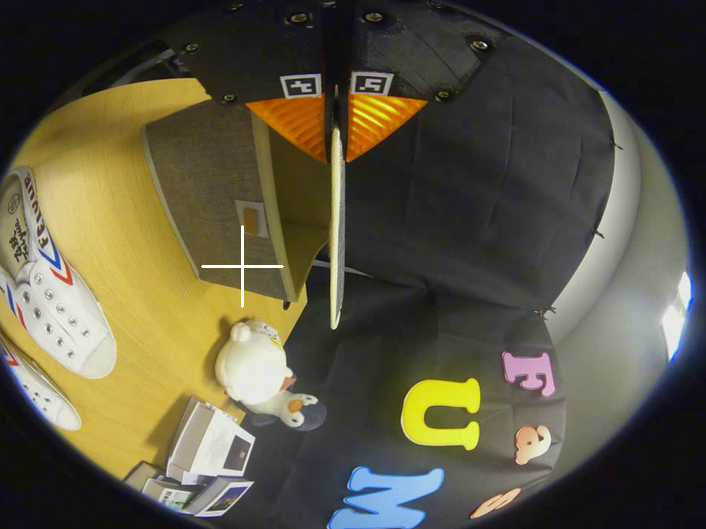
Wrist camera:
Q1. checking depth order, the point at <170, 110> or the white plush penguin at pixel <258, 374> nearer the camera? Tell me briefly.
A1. I'd say the point at <170, 110>.

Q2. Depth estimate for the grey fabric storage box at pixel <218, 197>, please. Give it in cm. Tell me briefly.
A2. About 18.9 centimeters from the camera.

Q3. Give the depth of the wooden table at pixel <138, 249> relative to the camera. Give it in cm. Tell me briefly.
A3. It's roughly 19.6 centimeters from the lens.

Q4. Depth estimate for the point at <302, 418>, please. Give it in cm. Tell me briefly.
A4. Looks like 39.4 centimeters.

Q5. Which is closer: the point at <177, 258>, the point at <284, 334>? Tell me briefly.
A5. The nearer one is the point at <177, 258>.

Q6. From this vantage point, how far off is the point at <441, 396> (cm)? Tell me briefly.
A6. It's about 68.1 centimeters away.

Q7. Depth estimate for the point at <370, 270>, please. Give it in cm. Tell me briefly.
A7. Around 108.9 centimeters.

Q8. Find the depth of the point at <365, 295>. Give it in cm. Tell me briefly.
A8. I'd say 104.3 centimeters.

